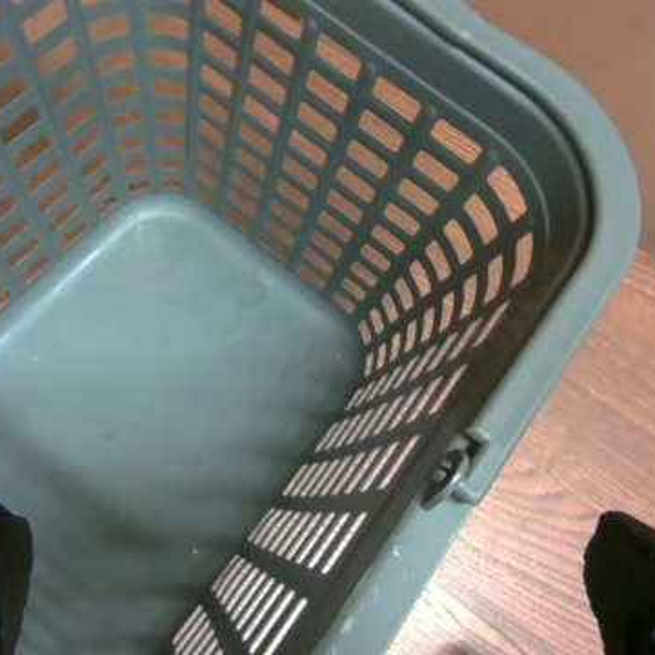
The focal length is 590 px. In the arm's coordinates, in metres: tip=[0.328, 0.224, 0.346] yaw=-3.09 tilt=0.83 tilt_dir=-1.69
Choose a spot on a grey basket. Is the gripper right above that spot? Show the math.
Grey basket: pixel (173, 257)
Spot straight below the gripper: (213, 547)
Offset right in the picture ~ -0.043 m
Offset up in the picture ~ 0.214 m
Picture right, in the arm's axes = (cos(yaw), sin(yaw)) = (cos(-3.09), sin(-3.09)) = (-0.999, -0.052)
Picture up, in the arm's axes = (-sin(yaw), cos(yaw)) = (0.052, -0.999)
Move = offset right * picture right + offset up * picture up = -0.043 * (-0.999, -0.052) + 0.214 * (0.052, -0.999) = (0.054, -0.212) m
New position = tip + move = (0.328, 0.224) + (0.054, -0.212) = (0.382, 0.012) m
Length of the move = sqrt(0.054**2 + (-0.212)**2) = 0.219 m
Lined up (within 0.02 m)? 0.219 >= 0.02, so no
